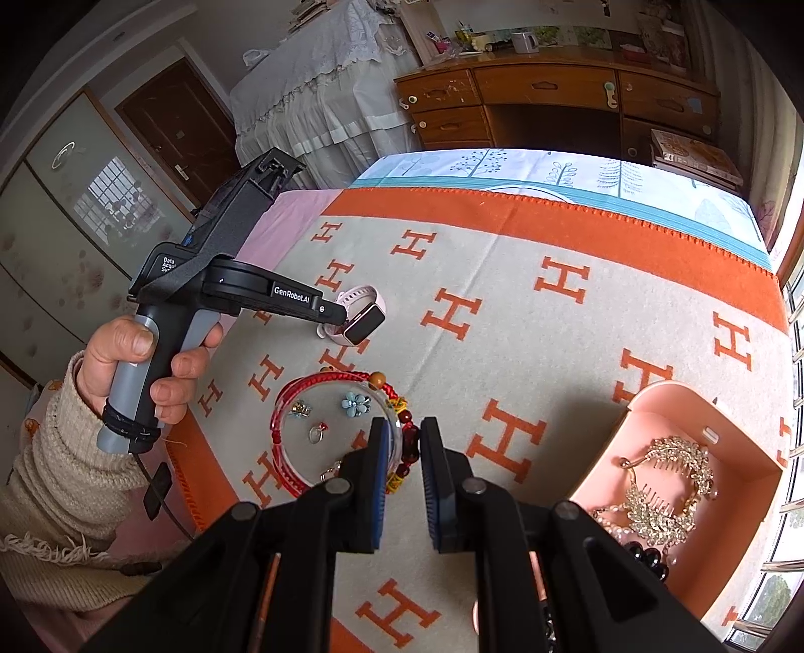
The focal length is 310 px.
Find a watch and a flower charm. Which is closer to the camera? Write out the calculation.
Watch: pixel (359, 313), depth ~ 28.0 cm
Flower charm: pixel (354, 403), depth ~ 24.3 cm
Depths: 24.3 < 28.0
Answer: flower charm
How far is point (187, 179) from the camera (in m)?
2.183
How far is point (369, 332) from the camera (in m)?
0.287
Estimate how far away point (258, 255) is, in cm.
80.4
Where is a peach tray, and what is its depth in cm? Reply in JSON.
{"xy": [647, 406], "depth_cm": 14.1}
